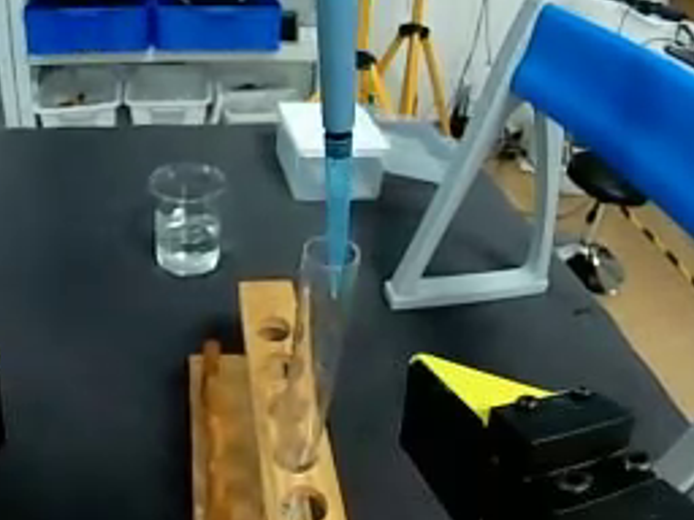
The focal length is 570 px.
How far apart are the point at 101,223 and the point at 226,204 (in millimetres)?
135

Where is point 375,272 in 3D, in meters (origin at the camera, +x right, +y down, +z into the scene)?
(0.027, 0.012, 0.540)

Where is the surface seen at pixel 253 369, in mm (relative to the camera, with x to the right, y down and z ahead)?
(-49, 61, 310)

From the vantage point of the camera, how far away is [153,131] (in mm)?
722

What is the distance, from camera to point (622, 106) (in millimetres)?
298

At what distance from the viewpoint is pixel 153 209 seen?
0.573 meters

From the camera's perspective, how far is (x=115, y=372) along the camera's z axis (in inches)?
15.43

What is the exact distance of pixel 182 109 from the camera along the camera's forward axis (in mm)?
1893

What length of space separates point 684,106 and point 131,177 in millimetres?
561

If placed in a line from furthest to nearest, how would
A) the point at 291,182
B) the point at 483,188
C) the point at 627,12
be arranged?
1. the point at 627,12
2. the point at 483,188
3. the point at 291,182

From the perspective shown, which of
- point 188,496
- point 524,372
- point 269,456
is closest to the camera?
point 269,456

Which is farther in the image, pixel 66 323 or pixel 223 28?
pixel 223 28

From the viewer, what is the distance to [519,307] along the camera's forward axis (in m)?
0.523

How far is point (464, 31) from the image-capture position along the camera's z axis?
2.539 metres

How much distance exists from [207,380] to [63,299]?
0.613 ft

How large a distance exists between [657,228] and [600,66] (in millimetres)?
2333

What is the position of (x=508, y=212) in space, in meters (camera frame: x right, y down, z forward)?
(0.192, -0.050, 0.659)

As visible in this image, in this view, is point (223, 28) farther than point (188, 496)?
Yes

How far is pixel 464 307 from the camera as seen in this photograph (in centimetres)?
51.3

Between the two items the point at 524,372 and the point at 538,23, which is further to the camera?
the point at 524,372

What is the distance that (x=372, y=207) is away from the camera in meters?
0.633

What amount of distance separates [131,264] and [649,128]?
16.93 inches

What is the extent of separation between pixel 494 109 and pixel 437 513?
28.1 centimetres
